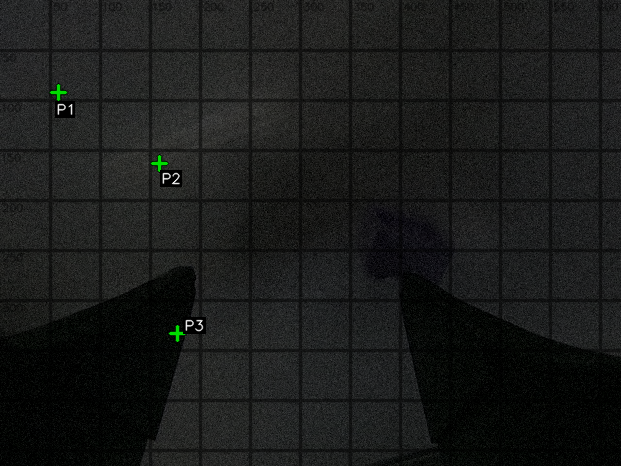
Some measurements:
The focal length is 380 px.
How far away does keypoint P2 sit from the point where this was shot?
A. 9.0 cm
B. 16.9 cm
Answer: B
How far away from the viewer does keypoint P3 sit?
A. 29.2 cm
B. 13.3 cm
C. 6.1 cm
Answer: B
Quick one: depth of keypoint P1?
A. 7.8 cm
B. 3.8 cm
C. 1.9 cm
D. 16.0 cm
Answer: D
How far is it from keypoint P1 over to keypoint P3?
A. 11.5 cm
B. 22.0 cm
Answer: A
